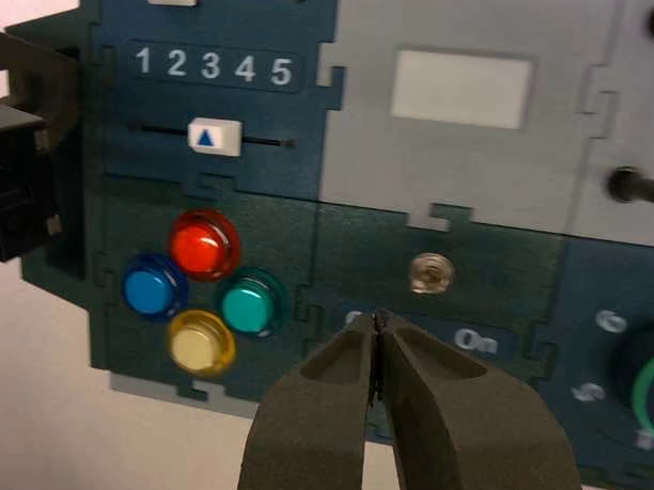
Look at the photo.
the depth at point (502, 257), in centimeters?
18.4 centimeters.
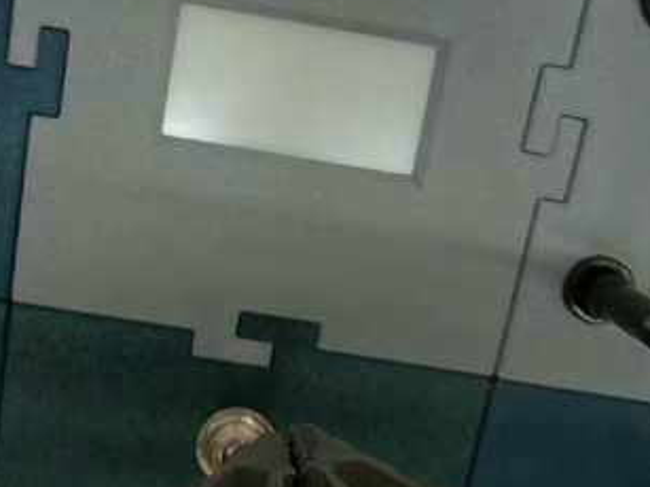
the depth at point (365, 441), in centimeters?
19.2 centimeters.
